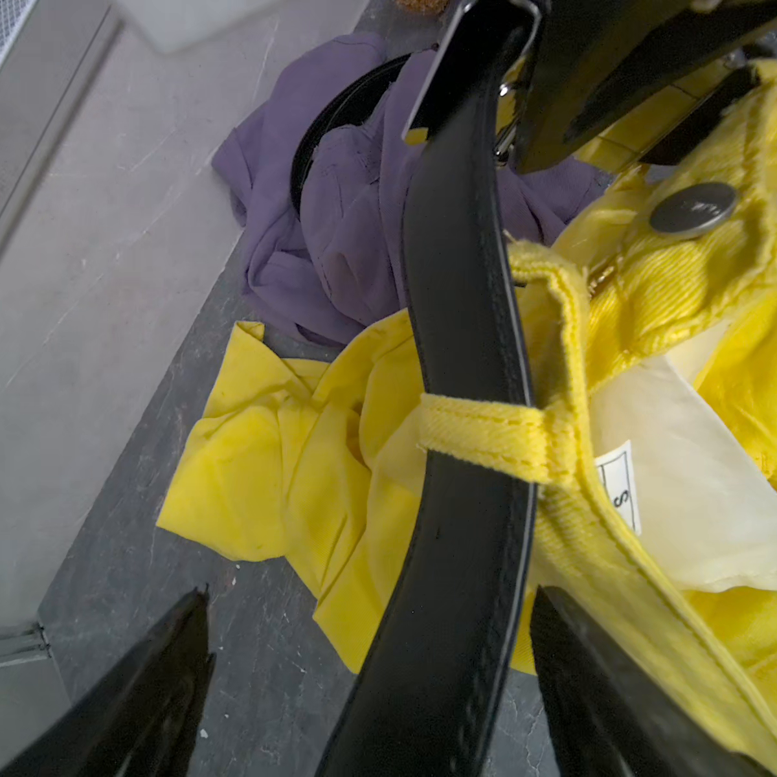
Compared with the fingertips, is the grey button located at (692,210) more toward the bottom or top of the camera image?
top

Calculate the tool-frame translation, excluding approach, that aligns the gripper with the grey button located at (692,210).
right: 7 centimeters / up: 7 centimeters

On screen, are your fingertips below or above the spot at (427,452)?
below

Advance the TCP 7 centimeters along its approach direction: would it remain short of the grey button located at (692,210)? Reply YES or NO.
NO

